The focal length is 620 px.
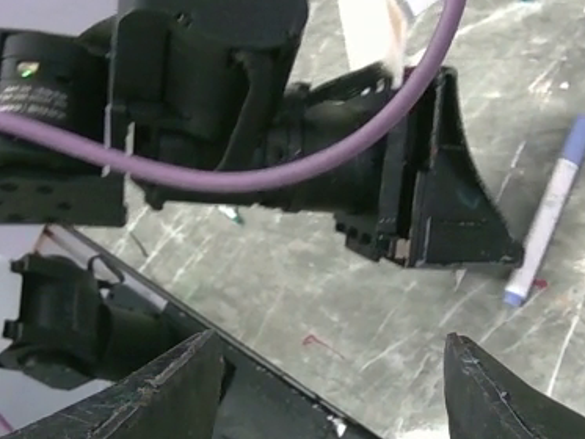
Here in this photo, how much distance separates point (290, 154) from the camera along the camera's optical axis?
286 millimetres

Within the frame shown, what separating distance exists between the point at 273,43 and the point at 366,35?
10.2 centimetres

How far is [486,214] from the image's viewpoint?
0.326m

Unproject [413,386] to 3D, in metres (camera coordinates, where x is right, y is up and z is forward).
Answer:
(0.077, -0.107, 0.381)

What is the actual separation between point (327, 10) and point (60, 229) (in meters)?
0.407

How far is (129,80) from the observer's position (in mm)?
241

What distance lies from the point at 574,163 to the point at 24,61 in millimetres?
290

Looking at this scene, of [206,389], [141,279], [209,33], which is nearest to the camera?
[206,389]

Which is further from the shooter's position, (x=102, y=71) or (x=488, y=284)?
(x=488, y=284)

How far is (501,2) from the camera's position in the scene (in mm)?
444

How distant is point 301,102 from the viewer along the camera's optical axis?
29.4cm

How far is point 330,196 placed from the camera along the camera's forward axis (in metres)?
0.304

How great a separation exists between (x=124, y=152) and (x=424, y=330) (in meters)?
0.227

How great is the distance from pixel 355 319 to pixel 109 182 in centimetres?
22.2

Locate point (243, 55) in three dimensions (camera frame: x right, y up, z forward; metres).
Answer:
(-0.016, 0.057, 0.224)

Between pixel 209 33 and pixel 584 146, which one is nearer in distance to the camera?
pixel 209 33

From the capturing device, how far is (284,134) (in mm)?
284

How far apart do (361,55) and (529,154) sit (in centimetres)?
14.0

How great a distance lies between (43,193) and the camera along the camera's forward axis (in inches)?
10.43

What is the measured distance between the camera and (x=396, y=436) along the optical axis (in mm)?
376

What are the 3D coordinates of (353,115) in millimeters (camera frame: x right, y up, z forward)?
(30, 49, 298)

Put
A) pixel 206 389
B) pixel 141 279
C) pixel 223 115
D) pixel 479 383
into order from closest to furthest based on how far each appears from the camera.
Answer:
pixel 479 383 → pixel 206 389 → pixel 223 115 → pixel 141 279

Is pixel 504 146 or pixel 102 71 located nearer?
pixel 102 71
